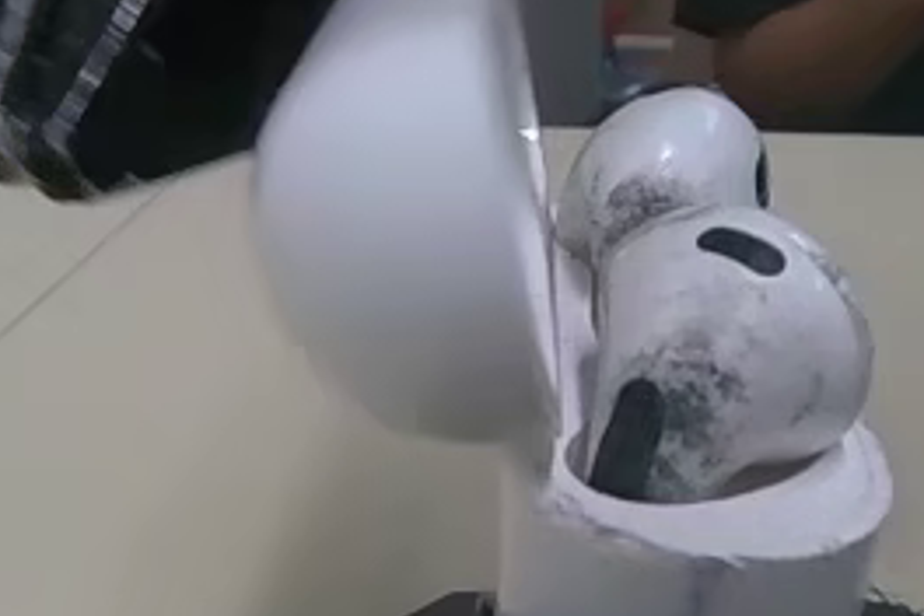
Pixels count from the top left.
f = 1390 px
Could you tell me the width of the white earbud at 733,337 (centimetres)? 1.4cm
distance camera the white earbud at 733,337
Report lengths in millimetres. 71mm
